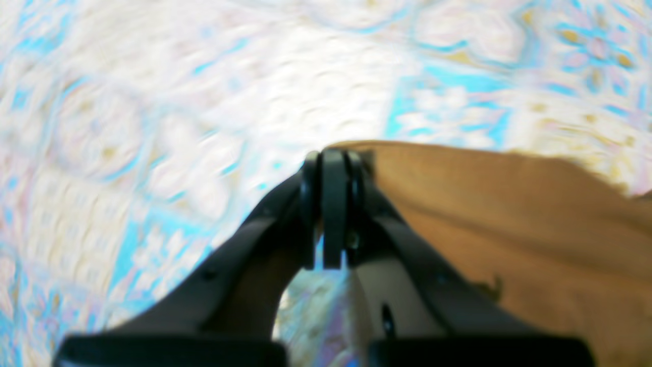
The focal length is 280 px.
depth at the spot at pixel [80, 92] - 0.234 m
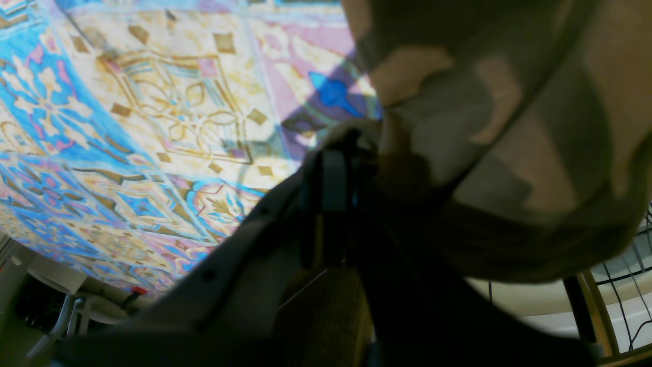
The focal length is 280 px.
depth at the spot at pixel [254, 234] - 0.074 m
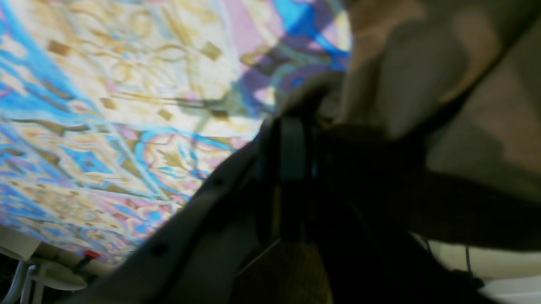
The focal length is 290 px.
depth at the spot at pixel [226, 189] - 0.081 m
